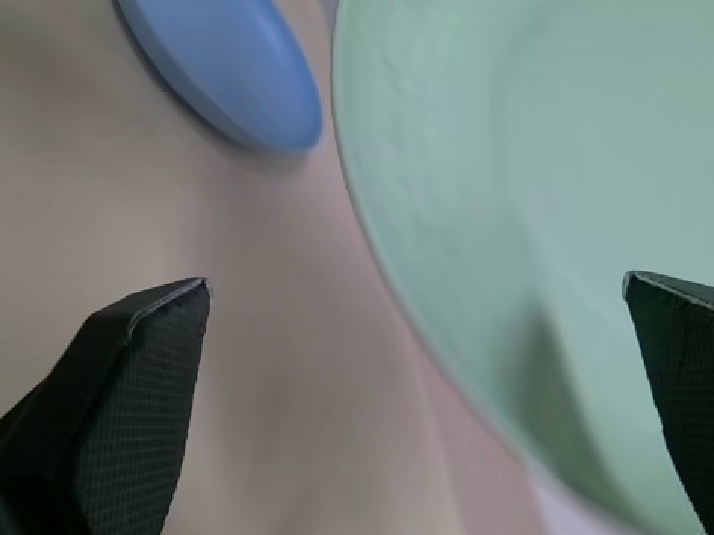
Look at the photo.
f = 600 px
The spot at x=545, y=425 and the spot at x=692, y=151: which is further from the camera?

spot at x=692, y=151

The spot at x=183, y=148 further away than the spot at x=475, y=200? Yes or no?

yes

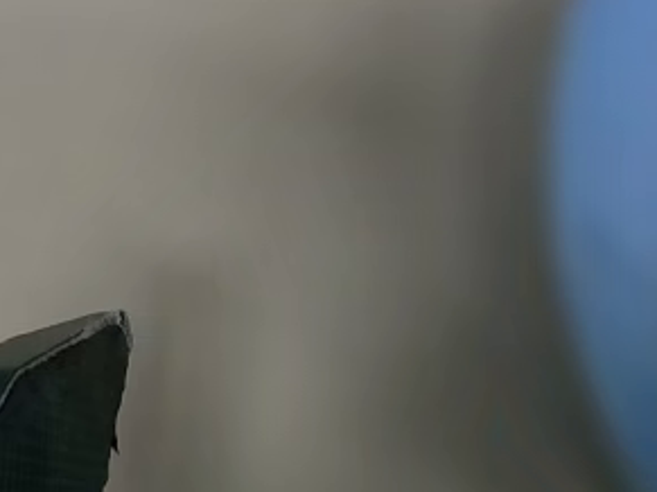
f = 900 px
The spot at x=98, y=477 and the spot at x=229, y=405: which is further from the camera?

spot at x=229, y=405

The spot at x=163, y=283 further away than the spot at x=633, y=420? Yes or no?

yes

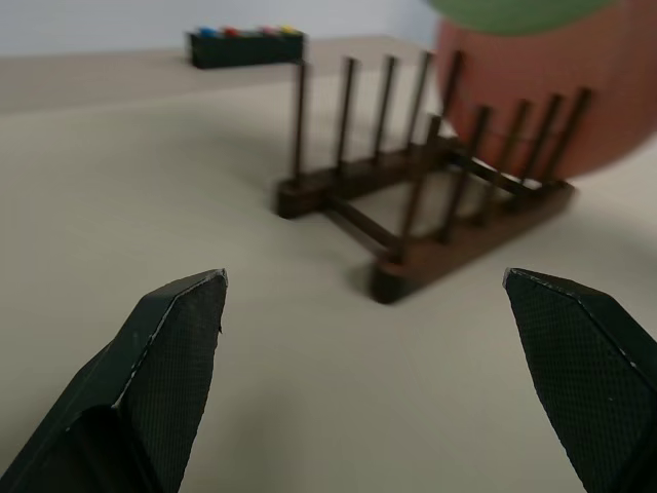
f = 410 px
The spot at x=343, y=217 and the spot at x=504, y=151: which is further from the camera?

spot at x=343, y=217

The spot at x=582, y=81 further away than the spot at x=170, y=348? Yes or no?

yes

